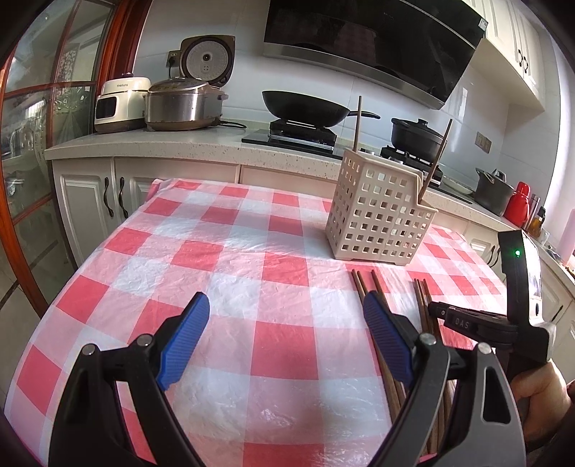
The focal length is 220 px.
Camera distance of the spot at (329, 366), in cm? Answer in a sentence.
Seen from the camera, the spot at (329, 366) lies at a depth of 16.9 centimeters.
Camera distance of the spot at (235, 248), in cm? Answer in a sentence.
Seen from the camera, the spot at (235, 248) lies at a depth of 29.6 centimeters.
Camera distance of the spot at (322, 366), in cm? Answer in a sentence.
Seen from the camera, the spot at (322, 366) lies at a depth of 16.9 centimeters.
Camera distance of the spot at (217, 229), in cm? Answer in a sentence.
Seen from the camera, the spot at (217, 229) lies at a depth of 32.9 centimeters.
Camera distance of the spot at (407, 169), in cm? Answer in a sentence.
Seen from the camera, the spot at (407, 169) lies at a depth of 31.7 centimeters.
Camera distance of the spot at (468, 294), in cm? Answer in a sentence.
Seen from the camera, the spot at (468, 294) lies at a depth of 28.9 centimeters.
